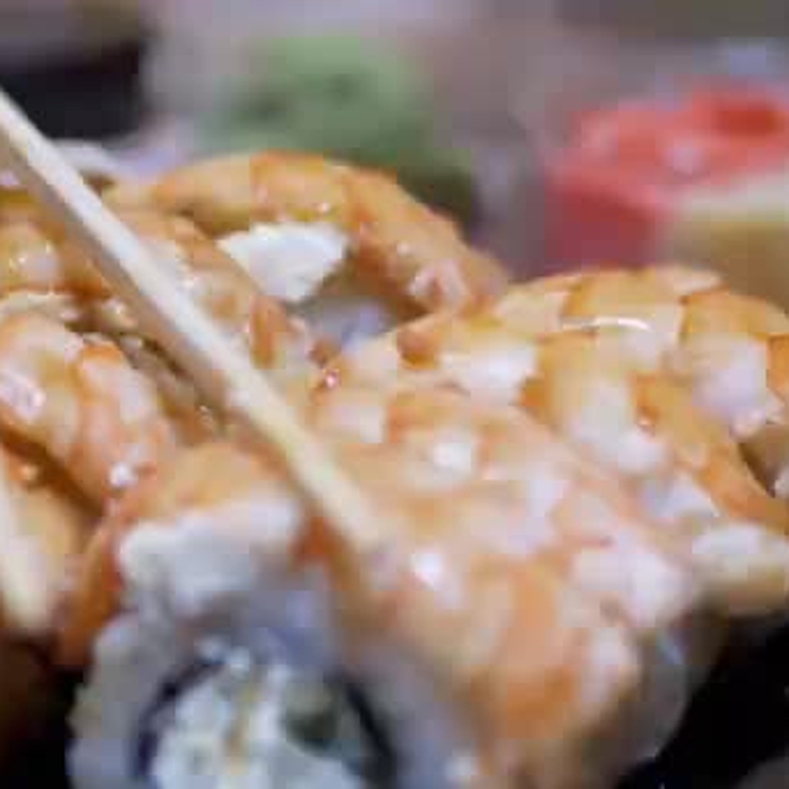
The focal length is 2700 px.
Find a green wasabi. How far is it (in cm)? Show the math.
Location: (342, 114)
Edge pixels: (241, 77), (469, 164)
Size in the image = √((469 − 241)² + (164 − 77)²) = 244 px
Actual size ≈ 3.2 cm
Depth = focal length × actual size / size in the image = 2700 × 3.2 / 244 = 35.4 cm
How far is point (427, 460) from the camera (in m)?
0.167
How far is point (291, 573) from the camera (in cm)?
16.2
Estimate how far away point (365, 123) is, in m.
0.348
